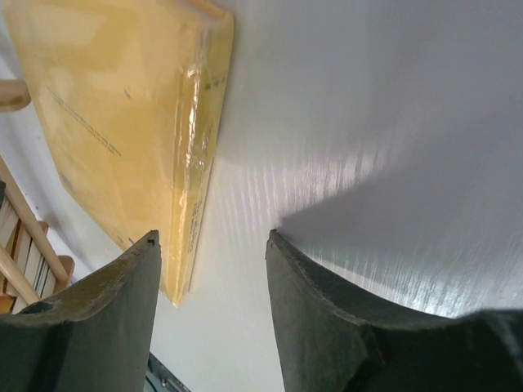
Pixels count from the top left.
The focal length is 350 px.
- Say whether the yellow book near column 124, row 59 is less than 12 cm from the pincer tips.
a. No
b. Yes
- b
